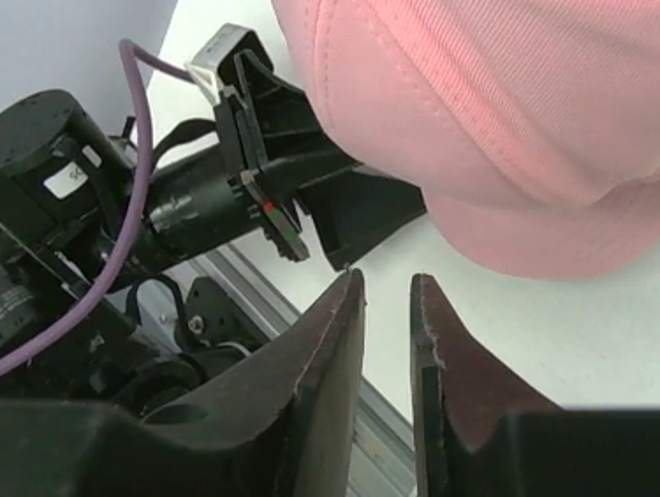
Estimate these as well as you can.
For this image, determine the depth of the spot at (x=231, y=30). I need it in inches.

about 18.1 in

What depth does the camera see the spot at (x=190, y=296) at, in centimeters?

about 60.5 cm

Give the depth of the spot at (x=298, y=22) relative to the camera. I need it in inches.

about 7.3 in

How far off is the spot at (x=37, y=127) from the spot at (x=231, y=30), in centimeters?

about 14.7 cm

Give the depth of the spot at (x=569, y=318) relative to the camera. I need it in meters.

about 0.377 m

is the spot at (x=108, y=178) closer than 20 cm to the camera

no

